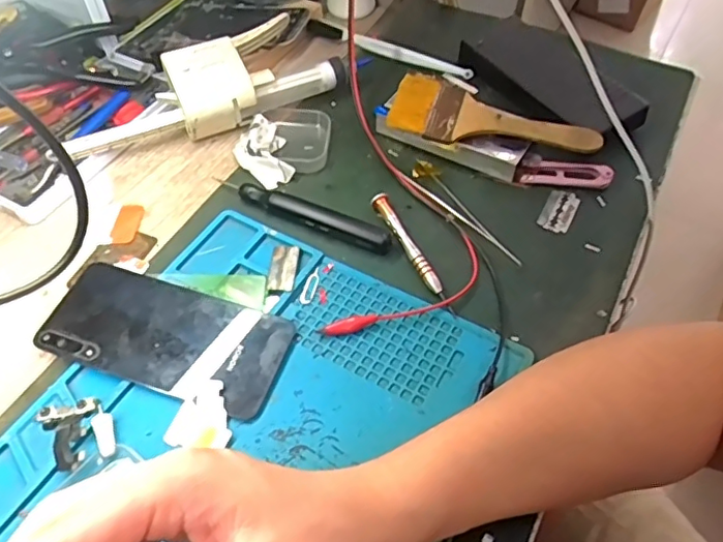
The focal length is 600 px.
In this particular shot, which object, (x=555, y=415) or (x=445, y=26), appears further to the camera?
(x=445, y=26)

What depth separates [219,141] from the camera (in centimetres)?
51.4

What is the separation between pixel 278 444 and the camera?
34.9cm

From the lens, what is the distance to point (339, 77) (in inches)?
21.00

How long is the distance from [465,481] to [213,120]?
1.159 ft

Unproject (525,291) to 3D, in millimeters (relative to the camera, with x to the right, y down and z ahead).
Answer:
(113, 14, 411)

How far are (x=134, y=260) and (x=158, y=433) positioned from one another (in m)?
0.138

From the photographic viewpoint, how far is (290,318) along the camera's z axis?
15.81 inches

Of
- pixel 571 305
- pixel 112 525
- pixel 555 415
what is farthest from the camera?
pixel 571 305

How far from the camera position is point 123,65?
0.558 metres

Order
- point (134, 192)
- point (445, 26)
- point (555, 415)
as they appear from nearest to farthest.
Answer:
point (555, 415) → point (134, 192) → point (445, 26)

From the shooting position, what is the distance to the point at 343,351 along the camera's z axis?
387 mm

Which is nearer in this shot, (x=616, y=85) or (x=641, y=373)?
(x=641, y=373)

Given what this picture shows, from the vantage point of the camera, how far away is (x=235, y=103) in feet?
1.599

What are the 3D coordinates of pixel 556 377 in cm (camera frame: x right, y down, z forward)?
(9.9, 5.4, 30.5)

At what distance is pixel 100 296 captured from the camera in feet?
1.328

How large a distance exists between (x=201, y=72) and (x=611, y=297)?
354 millimetres

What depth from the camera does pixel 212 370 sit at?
1.215ft

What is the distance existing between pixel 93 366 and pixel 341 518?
0.720 ft

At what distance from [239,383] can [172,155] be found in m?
0.231

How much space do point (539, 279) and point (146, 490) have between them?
29.4 cm

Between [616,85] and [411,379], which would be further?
[616,85]

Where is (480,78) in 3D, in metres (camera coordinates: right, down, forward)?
(0.111, -0.181, 0.563)
